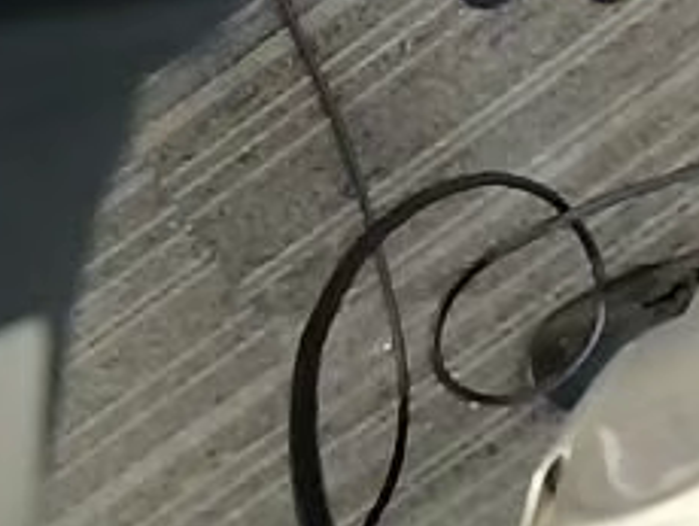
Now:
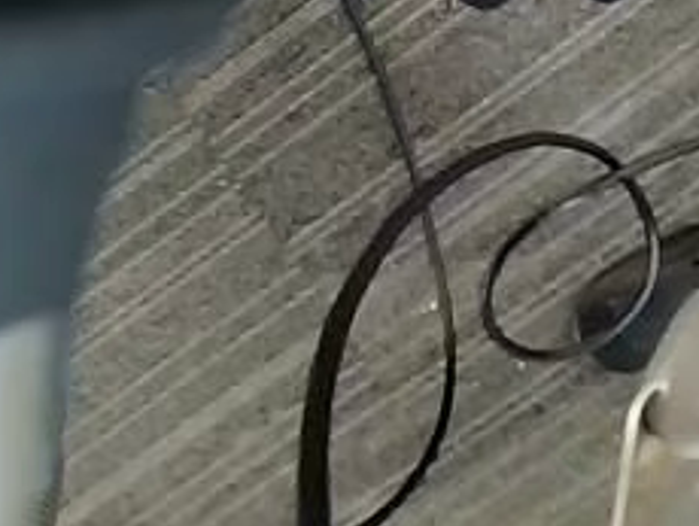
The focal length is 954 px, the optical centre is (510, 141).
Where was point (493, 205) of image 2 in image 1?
[447, 245]
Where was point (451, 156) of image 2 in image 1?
[405, 196]
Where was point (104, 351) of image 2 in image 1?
hidden
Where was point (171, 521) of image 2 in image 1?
out of view
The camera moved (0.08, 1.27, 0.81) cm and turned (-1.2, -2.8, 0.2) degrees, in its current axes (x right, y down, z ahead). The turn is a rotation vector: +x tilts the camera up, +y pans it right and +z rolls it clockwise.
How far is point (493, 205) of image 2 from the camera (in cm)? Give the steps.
In image 1: (447, 245)
Lens distortion: small
Without the rotation = (447, 245) rotated by (1.2, 2.8, -0.2) degrees = (494, 225)
Parallax in y = 225 − 205 = 20 px
Pixels from centre = 225 − 141 = 84 px
Depth = (focal length × move down − pixels from centre × move ahead) / parallax = (954 × 1.27 − 84 × 0.81) / 20 = (1211.58 − 68.04) / 20 = 1143.54 / 20 = 57.2 cm
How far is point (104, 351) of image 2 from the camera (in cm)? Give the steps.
In image 1: hidden, so can't triangulate
Depth ≈ 58.6 cm
